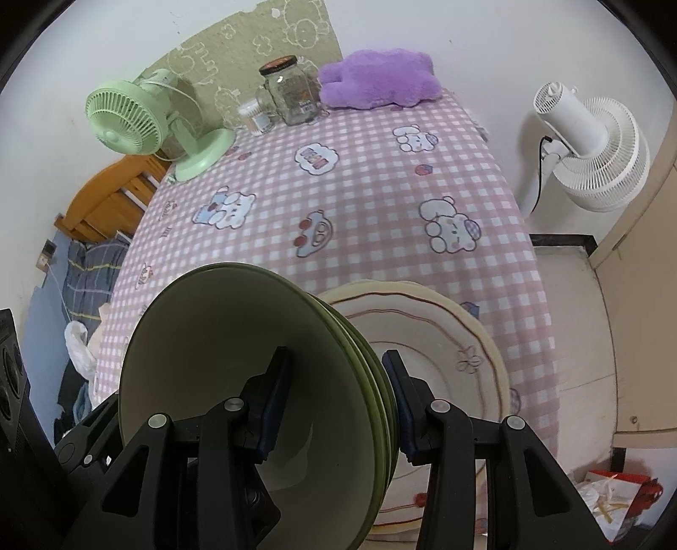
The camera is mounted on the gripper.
viewer distance to the spot at x=169, y=386: 4.4in
the spot at x=544, y=390 distance from lens: 6.7in
est. distance the spot at x=201, y=199 to the spot at x=545, y=301: 21.5in
